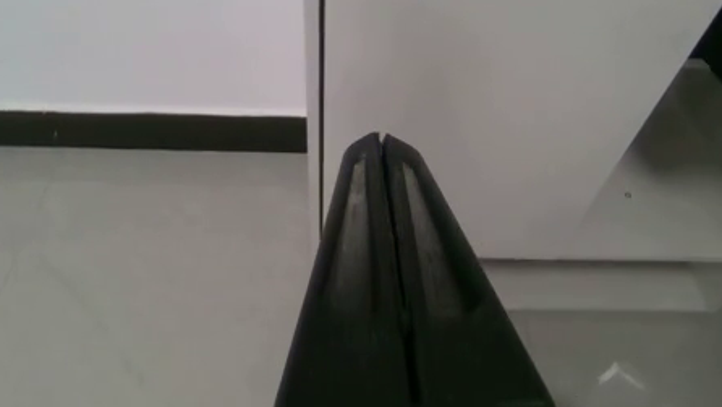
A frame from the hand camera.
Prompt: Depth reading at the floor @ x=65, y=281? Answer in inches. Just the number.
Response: 21.6

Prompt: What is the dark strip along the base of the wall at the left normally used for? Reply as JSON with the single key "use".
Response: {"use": "covering the joint between wall and floor and protecting the wall from scuffs"}

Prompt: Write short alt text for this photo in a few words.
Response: Closed black gripper facing a white panel

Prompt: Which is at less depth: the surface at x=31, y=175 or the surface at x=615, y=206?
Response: surface at x=615, y=206

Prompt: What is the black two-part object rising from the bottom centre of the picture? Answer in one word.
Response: Gripper

